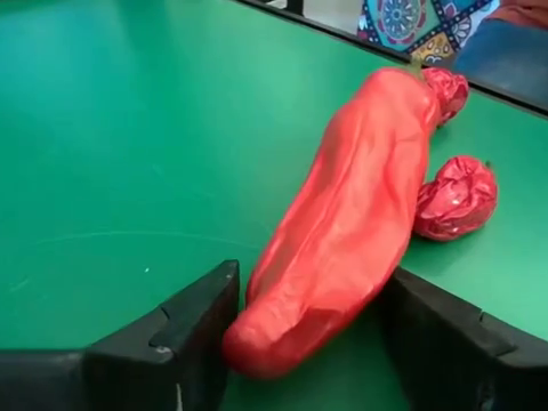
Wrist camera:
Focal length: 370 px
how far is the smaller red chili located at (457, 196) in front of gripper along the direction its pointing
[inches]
0.6 in
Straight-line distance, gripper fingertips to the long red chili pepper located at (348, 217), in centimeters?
2.7 cm
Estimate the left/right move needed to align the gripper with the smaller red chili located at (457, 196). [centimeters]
right 4.6 cm
